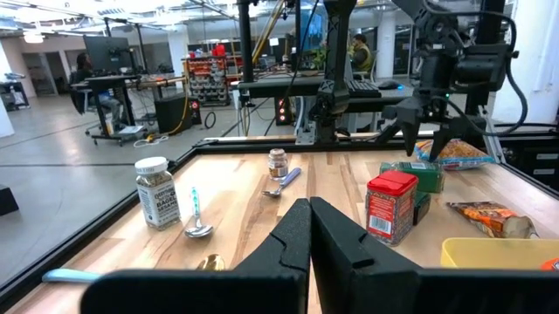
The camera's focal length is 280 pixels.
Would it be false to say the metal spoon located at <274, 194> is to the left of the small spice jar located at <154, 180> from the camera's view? Yes
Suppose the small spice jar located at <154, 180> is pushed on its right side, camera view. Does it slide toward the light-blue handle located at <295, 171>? No
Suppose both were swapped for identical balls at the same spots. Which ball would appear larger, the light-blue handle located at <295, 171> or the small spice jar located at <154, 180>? The small spice jar
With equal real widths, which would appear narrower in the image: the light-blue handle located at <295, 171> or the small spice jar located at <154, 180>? The light-blue handle
